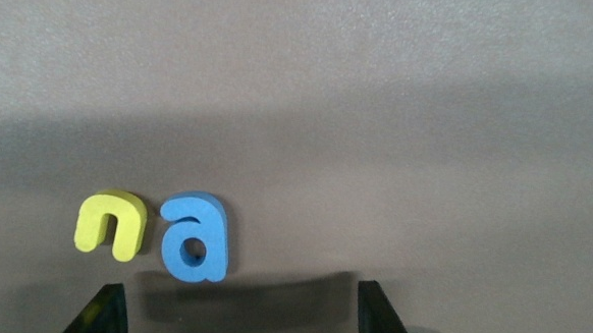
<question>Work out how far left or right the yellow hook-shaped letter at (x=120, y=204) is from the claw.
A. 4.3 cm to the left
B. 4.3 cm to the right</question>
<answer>A</answer>
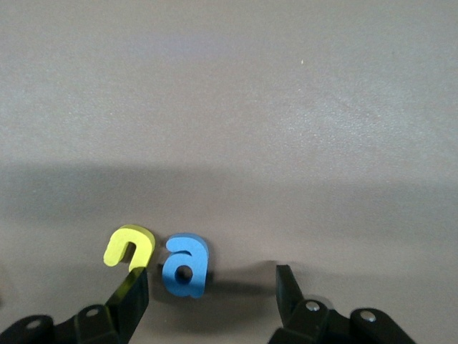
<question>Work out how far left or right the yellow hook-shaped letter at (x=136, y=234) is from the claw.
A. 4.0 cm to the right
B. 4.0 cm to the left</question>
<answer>B</answer>
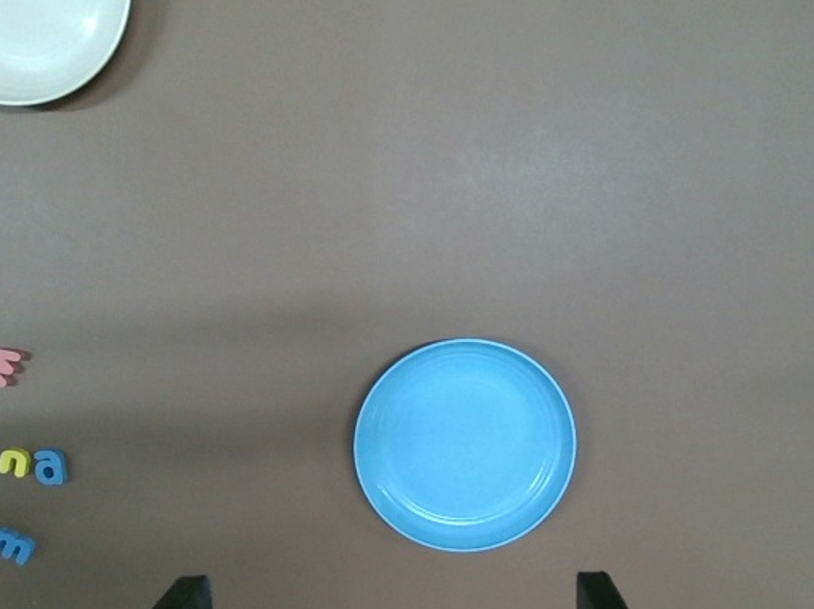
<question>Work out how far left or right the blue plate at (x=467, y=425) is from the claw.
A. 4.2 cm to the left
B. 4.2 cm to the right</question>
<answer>B</answer>
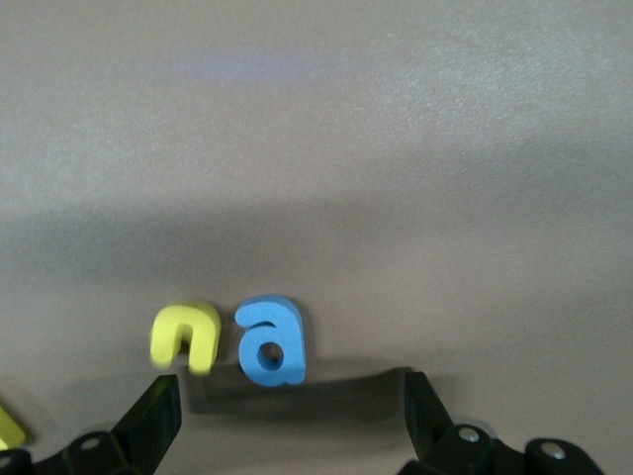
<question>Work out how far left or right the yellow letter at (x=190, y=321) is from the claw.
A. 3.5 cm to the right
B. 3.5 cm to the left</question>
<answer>B</answer>
